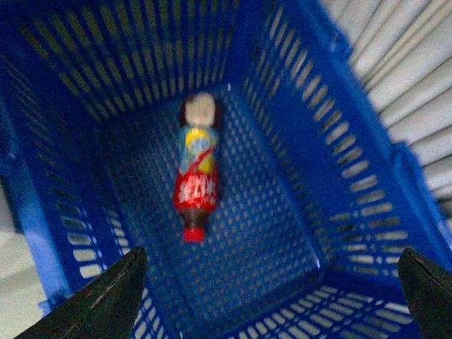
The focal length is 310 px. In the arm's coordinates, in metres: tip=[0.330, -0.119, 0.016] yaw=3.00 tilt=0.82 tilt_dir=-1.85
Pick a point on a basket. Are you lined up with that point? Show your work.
Basket: at (329, 178)
Going straight down, the gripper lands at: (210, 276)
Gap right in the picture ≈ 0.137 m
Gap up in the picture ≈ 0.119 m
Picture right, in the arm's axes = (cos(yaw), sin(yaw)) = (cos(3.00), sin(3.00)) = (-0.990, 0.141)
Picture up, in the arm's axes = (-sin(yaw), cos(yaw)) = (-0.141, -0.990)
Move = gap right × picture right + gap up × picture up = 0.137 × (-0.990, 0.141) + 0.119 × (-0.141, -0.990) = (-0.152, -0.098) m
Target = tip + move = (0.330, -0.119) + (-0.152, -0.098) = (0.178, -0.217) m
Distance to move = √((-0.152)² + (-0.098)²) = 0.181 m
Lined up (within 0.02 m)? 0.181 ≥ 0.02, so no
